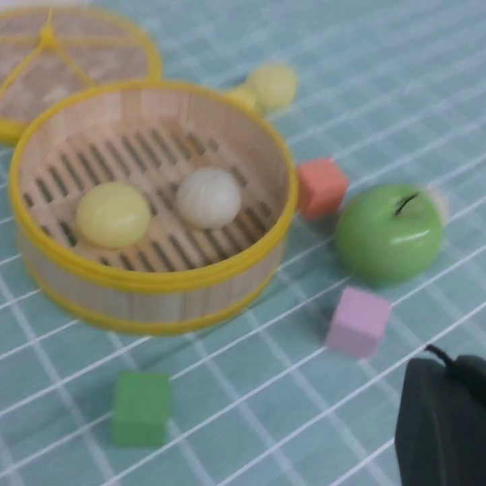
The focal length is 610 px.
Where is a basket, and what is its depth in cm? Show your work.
Pixel: (151, 280)
Edges: (15, 220), (297, 196)
Apparent size = √((297 - 15)² + (220 - 196)²) = 283 px
True size ≈ 20.0 cm
Distance from the camera = focal length × true size / apparent size = 610 × 20.0 / 283 = 43.1 cm
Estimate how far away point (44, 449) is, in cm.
37.1
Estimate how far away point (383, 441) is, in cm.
40.7
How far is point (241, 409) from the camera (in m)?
0.409
